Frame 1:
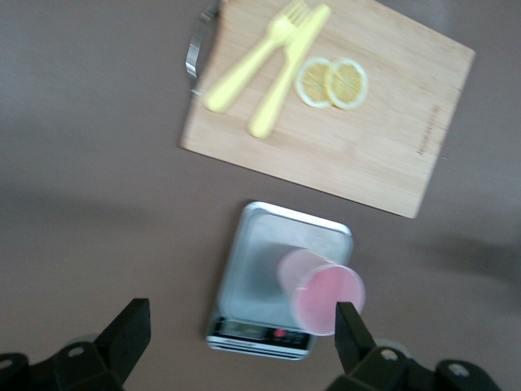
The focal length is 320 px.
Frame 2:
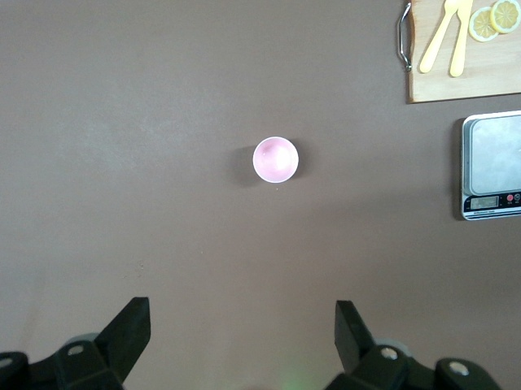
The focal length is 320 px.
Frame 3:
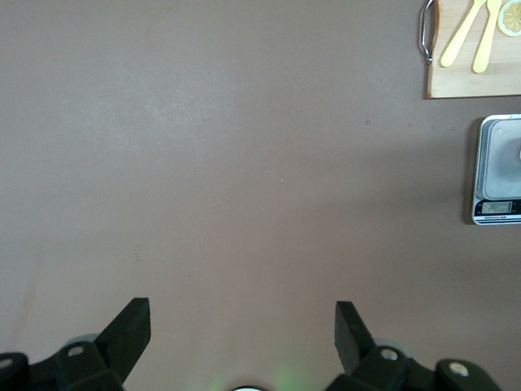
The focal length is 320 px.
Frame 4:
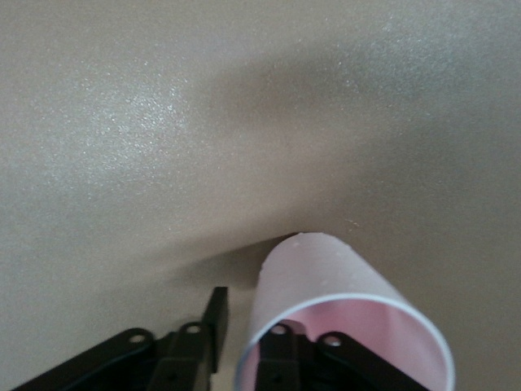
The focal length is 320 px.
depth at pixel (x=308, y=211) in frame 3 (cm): 61.8
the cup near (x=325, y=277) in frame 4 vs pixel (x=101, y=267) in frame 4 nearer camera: cup near (x=325, y=277) in frame 4
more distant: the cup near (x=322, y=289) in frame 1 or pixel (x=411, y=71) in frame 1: pixel (x=411, y=71) in frame 1
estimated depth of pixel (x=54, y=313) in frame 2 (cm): 66.1
